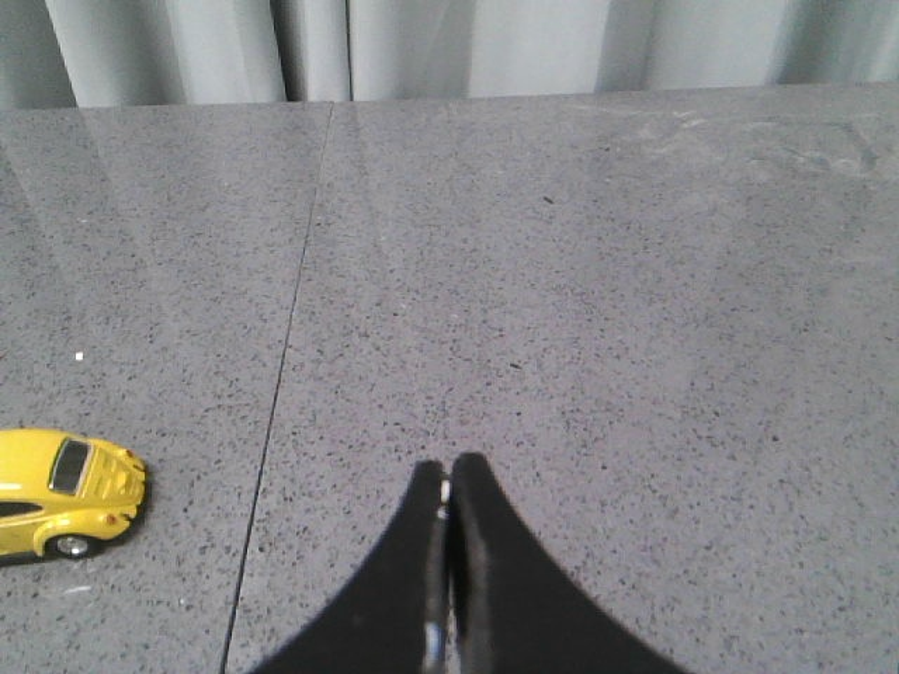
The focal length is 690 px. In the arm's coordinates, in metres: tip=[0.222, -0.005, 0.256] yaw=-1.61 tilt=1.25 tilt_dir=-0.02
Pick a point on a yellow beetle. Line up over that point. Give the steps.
Yellow beetle: at (70, 487)
Spot straight below the gripper: below the picture
Error right in the picture ~ -0.157 m
Error up in the picture ~ 0.099 m
Picture right, in the arm's axes = (cos(yaw), sin(yaw)) = (cos(-1.61), sin(-1.61)) = (-0.039, -0.999)
Picture up, in the arm's axes = (-sin(yaw), cos(yaw)) = (0.999, -0.039)
Move = error right * picture right + error up * picture up = -0.157 * (-0.039, -0.999) + 0.099 * (0.999, -0.039) = (0.105, 0.153) m
Goal = tip + move = (0.222, -0.005) + (0.105, 0.153) = (0.327, 0.148) m
Length of the move = sqrt(0.105**2 + 0.153**2) = 0.186 m
Already lined up (within 0.02 m)? 0.186 >= 0.02, so no
